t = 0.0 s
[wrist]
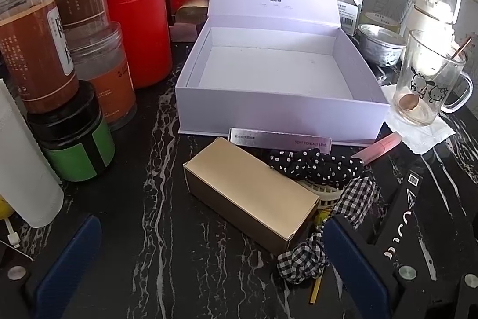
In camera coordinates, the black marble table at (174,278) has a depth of 18.0 cm.
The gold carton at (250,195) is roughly 5.4 cm across.
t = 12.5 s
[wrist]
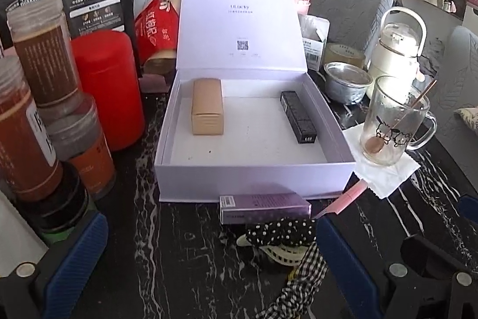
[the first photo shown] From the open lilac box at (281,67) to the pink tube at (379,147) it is 19.4 cm.
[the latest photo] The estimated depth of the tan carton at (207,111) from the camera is 37.0 cm.
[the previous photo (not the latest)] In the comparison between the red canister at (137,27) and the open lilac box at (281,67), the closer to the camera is the red canister.
